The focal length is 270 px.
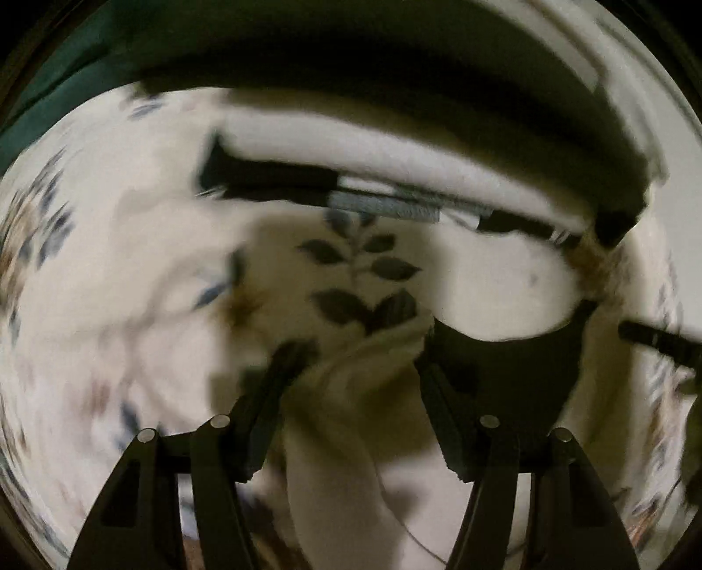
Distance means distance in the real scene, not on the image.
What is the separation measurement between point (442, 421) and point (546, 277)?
15.3cm

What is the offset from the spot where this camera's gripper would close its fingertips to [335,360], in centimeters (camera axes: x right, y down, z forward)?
(-0.9, -0.4, -0.6)

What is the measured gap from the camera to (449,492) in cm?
11.8

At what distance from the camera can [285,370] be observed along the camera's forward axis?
4.68 inches

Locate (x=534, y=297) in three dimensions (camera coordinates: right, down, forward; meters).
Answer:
(0.128, 0.001, 0.159)

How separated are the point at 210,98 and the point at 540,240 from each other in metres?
0.281

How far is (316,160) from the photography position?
0.341ft

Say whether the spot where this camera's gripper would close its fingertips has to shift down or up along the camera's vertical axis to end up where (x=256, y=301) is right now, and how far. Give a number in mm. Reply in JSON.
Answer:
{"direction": "up", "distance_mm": 32}

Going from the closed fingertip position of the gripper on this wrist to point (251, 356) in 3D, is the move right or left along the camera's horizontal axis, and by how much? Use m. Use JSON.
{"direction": "left", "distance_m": 0.048}

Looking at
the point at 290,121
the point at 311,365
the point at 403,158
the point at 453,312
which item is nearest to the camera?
the point at 290,121

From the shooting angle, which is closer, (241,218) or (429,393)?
(429,393)

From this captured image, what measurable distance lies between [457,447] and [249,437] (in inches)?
2.52

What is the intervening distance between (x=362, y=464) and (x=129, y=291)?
152 millimetres

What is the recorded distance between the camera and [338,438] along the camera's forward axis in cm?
11.4

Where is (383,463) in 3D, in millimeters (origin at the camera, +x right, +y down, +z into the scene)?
(15, 85, 117)

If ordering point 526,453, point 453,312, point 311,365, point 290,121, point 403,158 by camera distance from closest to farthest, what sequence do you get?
point 526,453, point 290,121, point 403,158, point 311,365, point 453,312

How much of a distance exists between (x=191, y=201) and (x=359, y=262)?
0.103 metres

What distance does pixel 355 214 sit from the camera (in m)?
0.143

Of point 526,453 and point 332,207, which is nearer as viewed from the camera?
point 526,453

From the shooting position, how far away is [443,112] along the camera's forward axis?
2.94 inches

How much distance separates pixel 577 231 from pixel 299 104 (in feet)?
0.670

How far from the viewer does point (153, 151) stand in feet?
0.415

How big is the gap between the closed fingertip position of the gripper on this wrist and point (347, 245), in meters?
0.062

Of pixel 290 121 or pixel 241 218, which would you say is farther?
pixel 241 218

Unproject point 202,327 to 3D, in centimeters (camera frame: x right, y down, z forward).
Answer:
(-7.4, 1.5, 11.5)

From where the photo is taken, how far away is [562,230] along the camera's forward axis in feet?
0.505

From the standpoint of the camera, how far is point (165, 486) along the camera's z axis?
0.163 ft
